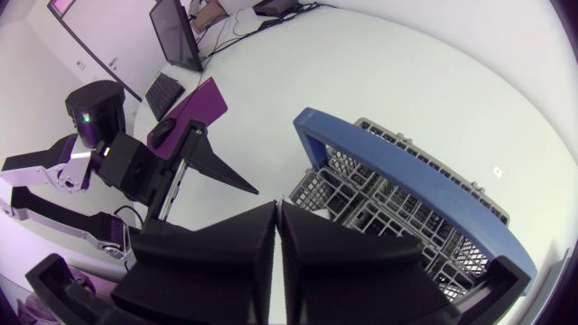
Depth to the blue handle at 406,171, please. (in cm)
8.4 cm

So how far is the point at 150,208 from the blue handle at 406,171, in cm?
20.8 cm

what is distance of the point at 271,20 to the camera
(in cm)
73.5 cm

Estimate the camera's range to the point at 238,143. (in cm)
45.4 cm

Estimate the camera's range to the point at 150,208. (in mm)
165 mm

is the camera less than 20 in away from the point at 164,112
no

